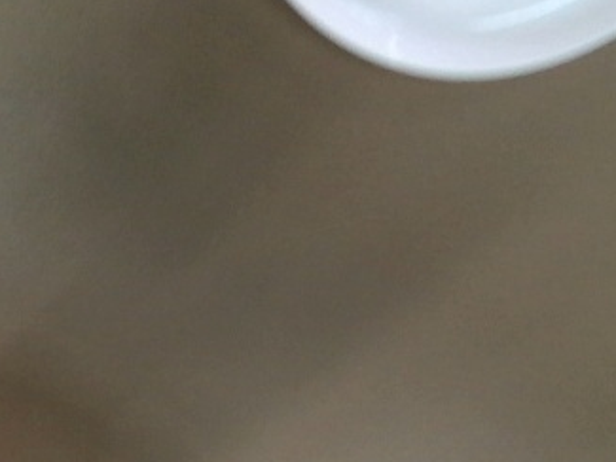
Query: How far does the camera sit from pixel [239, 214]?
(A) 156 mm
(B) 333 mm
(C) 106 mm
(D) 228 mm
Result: B
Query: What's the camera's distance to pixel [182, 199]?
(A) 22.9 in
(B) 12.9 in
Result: B
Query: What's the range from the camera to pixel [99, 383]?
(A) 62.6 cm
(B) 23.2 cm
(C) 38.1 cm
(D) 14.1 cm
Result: C
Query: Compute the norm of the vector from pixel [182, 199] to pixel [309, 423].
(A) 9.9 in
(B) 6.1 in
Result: B
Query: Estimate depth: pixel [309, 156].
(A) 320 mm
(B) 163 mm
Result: A
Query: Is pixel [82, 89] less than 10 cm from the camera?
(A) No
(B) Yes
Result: A
